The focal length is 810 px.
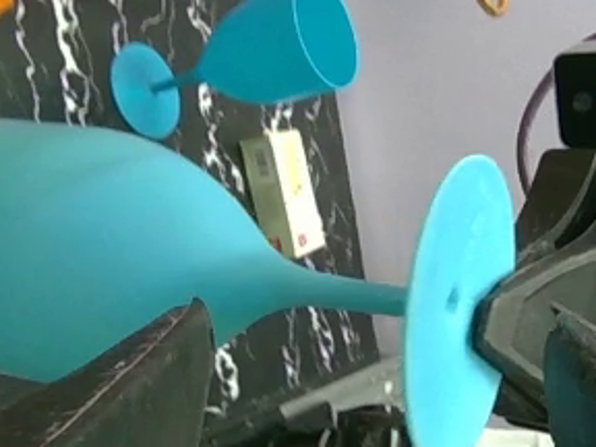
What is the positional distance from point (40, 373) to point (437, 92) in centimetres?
72.8

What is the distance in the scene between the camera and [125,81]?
61.6cm

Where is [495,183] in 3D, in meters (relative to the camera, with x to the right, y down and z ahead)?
(0.048, -0.010, 0.195)

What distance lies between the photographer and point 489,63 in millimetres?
865

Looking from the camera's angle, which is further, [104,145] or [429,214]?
[104,145]

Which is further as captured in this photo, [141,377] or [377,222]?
[377,222]

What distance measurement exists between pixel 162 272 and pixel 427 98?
0.73m

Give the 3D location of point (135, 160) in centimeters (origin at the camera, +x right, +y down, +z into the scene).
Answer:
(-4.7, -1.9, 24.2)

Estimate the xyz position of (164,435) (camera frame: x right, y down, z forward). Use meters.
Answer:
(-0.018, 0.029, 0.113)

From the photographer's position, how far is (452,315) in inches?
7.25

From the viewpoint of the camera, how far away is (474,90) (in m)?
0.88

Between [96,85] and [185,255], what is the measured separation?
40.8 cm

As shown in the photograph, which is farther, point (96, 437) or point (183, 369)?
point (183, 369)

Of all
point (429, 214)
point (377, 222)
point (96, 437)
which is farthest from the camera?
point (377, 222)

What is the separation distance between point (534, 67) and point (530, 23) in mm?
47

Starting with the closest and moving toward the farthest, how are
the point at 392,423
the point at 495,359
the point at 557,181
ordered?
the point at 495,359
the point at 557,181
the point at 392,423

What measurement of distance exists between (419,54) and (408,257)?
9.10 inches

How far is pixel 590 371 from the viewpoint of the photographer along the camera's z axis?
0.10 m

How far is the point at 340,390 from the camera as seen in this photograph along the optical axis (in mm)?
807

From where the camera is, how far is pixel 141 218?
22.5cm

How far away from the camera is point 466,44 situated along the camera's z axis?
0.88 m

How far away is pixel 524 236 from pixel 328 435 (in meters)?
0.43

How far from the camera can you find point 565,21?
0.82 meters
